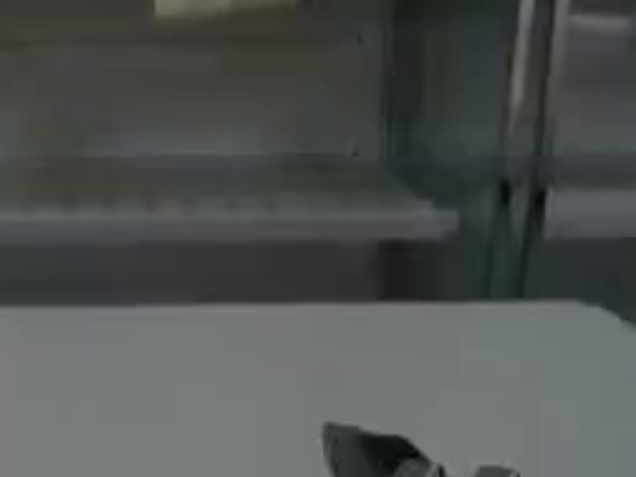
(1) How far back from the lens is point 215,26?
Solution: About 1.45 m from the camera.
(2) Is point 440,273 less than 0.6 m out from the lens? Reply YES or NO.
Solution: NO
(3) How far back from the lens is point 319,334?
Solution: Its depth is about 0.58 m.
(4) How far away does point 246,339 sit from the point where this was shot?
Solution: Depth: 0.56 m.
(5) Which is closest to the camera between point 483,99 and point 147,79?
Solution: Pretty sure it's point 483,99.
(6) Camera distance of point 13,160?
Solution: Its depth is about 1.43 m.
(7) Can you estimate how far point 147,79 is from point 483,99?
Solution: My estimate is 0.58 m.
